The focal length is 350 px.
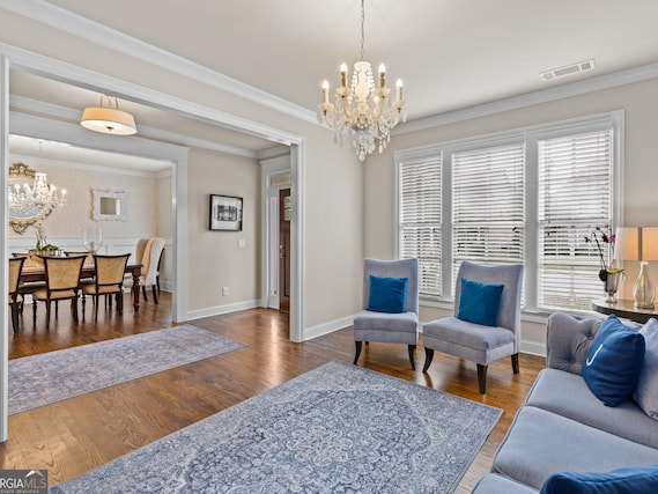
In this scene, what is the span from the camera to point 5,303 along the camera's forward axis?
90.2 inches

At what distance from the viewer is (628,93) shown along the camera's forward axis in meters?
3.19

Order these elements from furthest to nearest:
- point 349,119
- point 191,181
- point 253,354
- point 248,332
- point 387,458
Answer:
point 191,181, point 248,332, point 253,354, point 349,119, point 387,458

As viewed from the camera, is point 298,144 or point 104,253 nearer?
point 298,144

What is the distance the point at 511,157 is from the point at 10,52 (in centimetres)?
441

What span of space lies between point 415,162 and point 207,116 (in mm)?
2699

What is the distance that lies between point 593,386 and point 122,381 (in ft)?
11.6

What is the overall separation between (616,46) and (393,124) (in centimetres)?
210

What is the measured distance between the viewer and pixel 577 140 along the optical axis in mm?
3465

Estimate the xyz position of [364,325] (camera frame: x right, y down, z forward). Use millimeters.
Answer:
(367, 793, 3497)

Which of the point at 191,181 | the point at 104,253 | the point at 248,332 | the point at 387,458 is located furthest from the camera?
the point at 104,253

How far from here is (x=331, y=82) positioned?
352 cm

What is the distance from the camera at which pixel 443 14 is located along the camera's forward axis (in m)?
2.38

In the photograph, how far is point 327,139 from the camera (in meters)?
4.67

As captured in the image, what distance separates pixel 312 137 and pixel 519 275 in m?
2.90

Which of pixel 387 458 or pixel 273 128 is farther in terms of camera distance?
pixel 273 128

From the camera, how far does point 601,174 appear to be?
131 inches

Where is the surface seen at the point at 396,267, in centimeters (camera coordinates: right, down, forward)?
(78, 24, 398)

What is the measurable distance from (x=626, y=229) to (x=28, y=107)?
20.2 ft

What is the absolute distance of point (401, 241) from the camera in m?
4.88

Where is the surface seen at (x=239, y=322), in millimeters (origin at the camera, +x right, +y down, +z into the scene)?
(-1333, 1132, 5310)

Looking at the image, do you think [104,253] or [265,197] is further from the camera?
[104,253]

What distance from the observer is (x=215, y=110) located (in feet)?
11.2
